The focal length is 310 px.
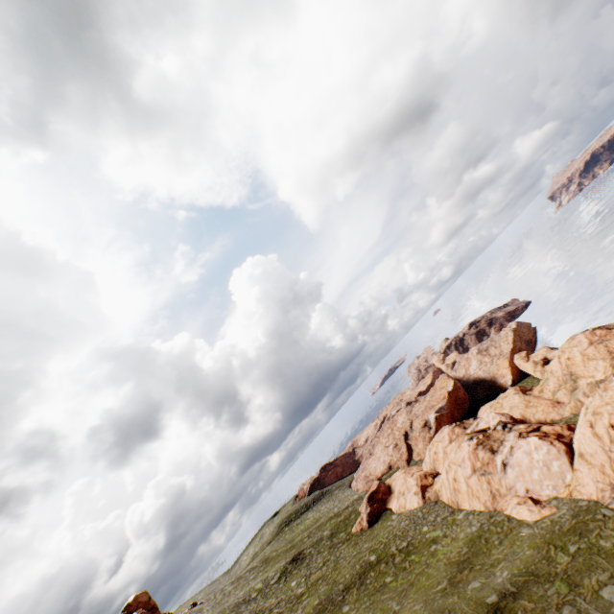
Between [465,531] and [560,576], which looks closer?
[560,576]

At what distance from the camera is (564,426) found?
31922mm

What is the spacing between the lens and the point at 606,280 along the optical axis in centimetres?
7719

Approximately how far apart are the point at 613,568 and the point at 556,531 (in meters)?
5.88

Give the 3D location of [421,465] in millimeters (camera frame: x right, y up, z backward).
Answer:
(21298, -29496, -57031)

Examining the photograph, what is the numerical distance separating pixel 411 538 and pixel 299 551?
26.3 metres

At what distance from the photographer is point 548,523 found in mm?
24219

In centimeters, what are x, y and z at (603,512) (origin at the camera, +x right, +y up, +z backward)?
(2092, -1450, -2162)

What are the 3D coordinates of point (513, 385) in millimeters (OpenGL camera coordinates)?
(48866, -18481, -72562)

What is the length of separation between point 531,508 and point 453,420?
4684 centimetres

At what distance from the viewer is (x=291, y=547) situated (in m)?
60.6

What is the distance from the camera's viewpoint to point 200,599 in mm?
77688

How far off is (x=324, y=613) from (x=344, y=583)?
13.1 ft

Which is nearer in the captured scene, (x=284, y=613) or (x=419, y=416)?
(x=284, y=613)

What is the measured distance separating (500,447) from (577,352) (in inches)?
1016

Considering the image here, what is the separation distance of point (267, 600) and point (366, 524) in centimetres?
1747

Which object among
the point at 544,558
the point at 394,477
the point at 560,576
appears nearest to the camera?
the point at 560,576

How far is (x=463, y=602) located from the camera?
20.3 m

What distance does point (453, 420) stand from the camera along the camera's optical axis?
233 ft

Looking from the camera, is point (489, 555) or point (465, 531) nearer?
point (489, 555)

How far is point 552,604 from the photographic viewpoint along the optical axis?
661 inches

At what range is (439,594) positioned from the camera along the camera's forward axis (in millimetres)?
22656

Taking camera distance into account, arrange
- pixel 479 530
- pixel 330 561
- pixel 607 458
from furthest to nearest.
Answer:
pixel 330 561
pixel 479 530
pixel 607 458
